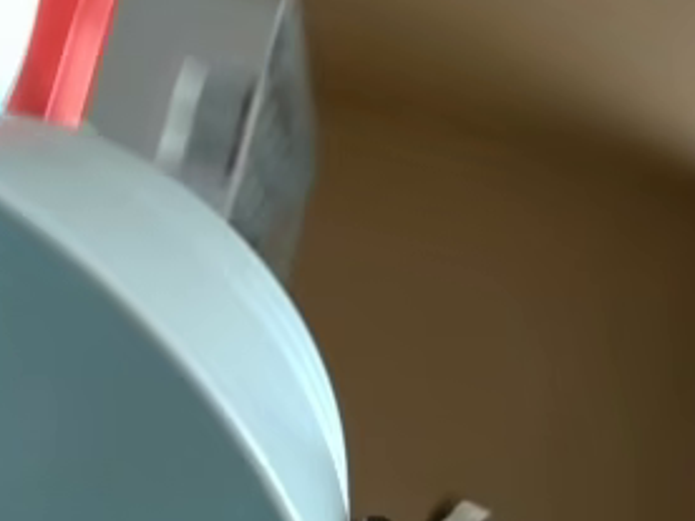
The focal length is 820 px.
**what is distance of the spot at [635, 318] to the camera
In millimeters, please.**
1107 millimeters

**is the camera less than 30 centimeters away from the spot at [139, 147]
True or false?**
False

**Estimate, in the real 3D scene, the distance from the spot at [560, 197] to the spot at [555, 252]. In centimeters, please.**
7.9 centimeters

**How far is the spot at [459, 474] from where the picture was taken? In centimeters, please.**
106.6 centimeters

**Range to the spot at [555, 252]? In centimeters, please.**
112.5 centimeters

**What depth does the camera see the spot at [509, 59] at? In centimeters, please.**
85.4 centimeters

